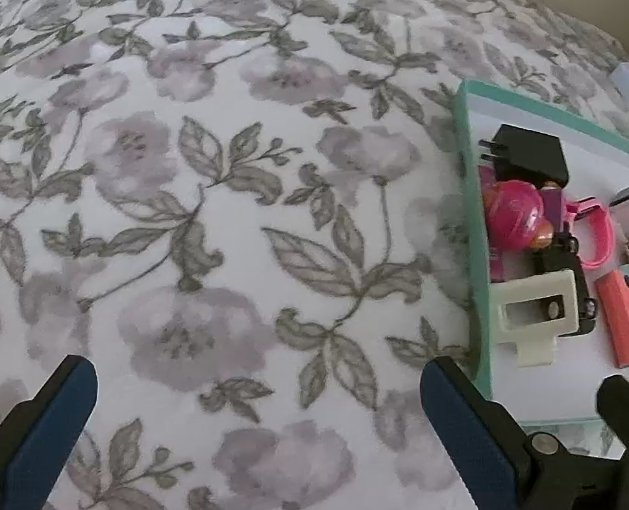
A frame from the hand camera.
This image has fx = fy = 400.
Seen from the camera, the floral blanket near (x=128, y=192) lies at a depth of 22.4 cm.
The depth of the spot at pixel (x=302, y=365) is 20.0 cm.
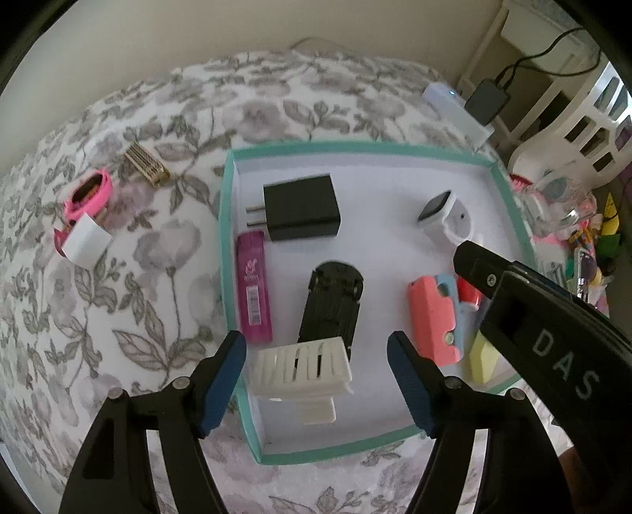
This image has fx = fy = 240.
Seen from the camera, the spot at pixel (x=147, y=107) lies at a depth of 22.0 cm.
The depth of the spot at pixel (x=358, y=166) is 21.2 cm.
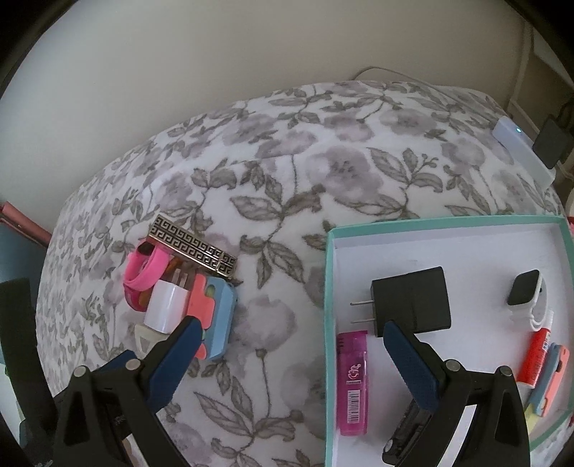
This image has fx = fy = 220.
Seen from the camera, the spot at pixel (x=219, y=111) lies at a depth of 30.8 cm.
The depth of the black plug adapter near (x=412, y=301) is 12.0 cm.
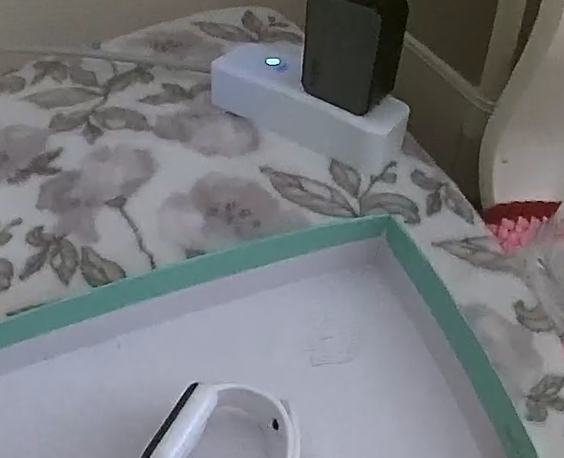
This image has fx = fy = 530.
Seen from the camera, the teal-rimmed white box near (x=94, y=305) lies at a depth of 19.7 cm.
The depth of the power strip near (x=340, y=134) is 29.6 cm.
